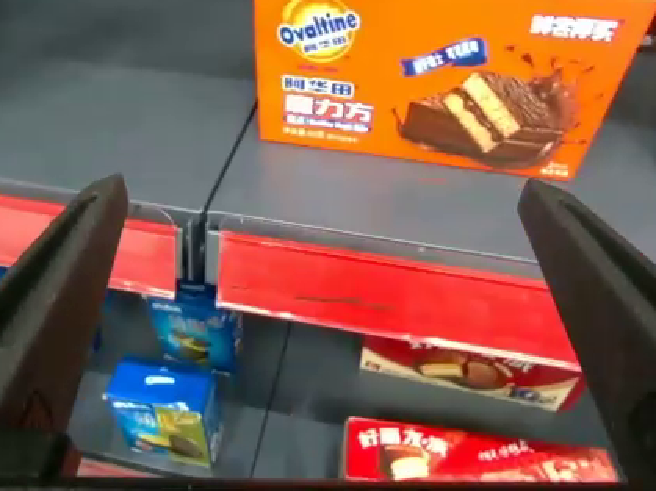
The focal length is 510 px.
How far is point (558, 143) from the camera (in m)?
0.258
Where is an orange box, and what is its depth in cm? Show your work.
Pixel: (450, 55)
Endpoints: (255, 48), (622, 74)
Size in the image = sqrt((622 - 255)**2 + (74 - 48)**2) = 368 px
Real size ~ 17.3 cm
Depth = focal length * real size / size in the image = 510 * 17.3 / 368 = 24.0 cm
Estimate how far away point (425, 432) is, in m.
0.476
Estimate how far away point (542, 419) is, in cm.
57.4
